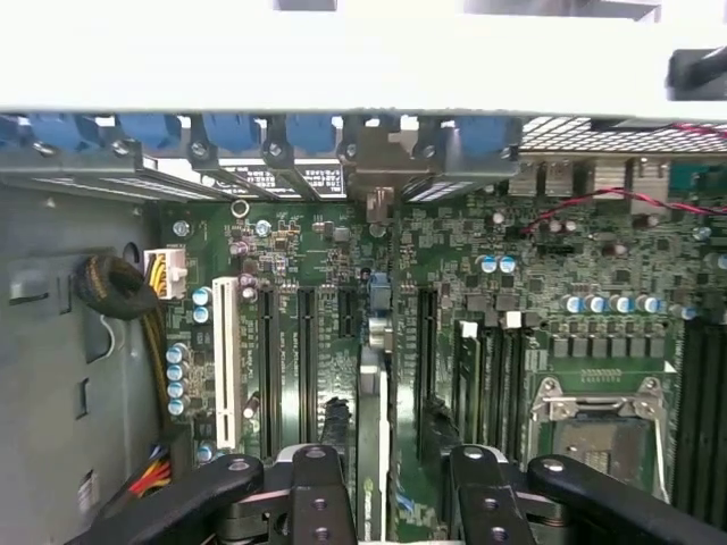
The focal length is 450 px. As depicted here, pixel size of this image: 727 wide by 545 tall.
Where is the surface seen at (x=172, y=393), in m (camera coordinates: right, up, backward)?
(-0.096, -0.059, -0.225)

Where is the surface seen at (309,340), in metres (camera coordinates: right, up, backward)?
(-0.028, -0.032, -0.233)

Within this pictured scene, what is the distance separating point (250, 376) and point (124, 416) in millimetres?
60

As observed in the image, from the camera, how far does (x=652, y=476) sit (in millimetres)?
243

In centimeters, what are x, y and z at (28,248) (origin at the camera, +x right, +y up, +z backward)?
(-10.9, 1.0, -14.5)

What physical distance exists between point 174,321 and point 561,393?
208 millimetres

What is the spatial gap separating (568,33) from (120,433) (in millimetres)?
223

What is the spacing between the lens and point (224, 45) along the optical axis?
76mm

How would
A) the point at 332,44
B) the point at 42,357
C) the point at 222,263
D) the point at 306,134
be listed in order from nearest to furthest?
the point at 332,44 → the point at 306,134 → the point at 42,357 → the point at 222,263

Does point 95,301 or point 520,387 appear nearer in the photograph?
point 95,301

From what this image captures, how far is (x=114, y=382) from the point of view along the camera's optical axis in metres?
0.197

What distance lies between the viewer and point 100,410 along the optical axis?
0.612 feet

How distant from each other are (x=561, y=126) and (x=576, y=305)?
0.109 metres

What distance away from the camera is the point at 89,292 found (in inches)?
6.47

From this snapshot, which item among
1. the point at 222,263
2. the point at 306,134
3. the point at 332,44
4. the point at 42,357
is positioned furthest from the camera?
the point at 222,263

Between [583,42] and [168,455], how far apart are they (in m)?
0.229

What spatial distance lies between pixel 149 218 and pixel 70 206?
5.7cm

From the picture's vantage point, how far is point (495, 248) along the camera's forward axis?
9.11 inches

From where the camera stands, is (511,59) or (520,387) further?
(520,387)

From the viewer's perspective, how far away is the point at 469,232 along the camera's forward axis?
0.230 m

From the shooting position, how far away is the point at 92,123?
111 millimetres

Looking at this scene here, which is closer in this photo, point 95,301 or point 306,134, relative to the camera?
point 306,134

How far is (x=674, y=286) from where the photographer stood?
9.25 inches
